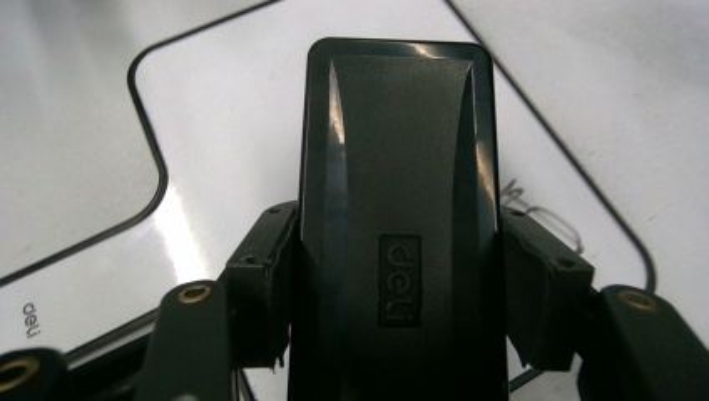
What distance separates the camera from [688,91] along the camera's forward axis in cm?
17.2

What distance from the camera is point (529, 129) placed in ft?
0.53

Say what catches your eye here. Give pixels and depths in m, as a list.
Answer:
- black whiteboard eraser (400, 208): 0.075 m

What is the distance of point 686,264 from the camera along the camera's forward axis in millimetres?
146

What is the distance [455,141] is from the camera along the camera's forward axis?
78 mm

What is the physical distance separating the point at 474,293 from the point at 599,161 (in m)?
0.13

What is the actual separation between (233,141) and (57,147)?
0.269 feet

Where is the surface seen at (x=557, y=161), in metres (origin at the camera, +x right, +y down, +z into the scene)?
(0.088, -0.017, 0.157)

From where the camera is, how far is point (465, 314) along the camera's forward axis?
0.228ft

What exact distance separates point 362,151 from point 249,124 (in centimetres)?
10.2

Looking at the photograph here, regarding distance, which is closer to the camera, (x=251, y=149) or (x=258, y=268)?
(x=258, y=268)

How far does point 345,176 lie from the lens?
0.08 m

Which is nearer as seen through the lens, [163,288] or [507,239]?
[507,239]

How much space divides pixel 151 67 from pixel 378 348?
175 mm

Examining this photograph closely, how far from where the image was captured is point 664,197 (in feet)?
0.51

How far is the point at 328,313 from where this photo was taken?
0.229 ft

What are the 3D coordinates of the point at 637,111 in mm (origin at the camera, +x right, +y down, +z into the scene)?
(133, -42, 169)

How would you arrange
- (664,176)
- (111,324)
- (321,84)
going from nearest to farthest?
(321,84) < (111,324) < (664,176)
